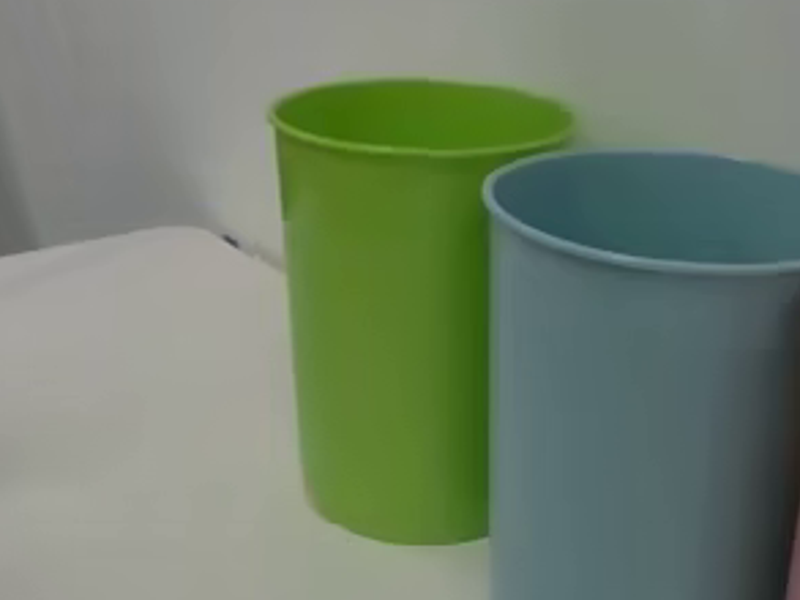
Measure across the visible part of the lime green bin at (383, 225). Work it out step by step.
Real span: about 27.2 cm
Edges: (421, 80), (421, 541)
Span in pixels = 541 - 80 = 461 px
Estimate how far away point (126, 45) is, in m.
1.063
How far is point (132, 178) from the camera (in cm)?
114.6
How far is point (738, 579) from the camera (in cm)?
43.6
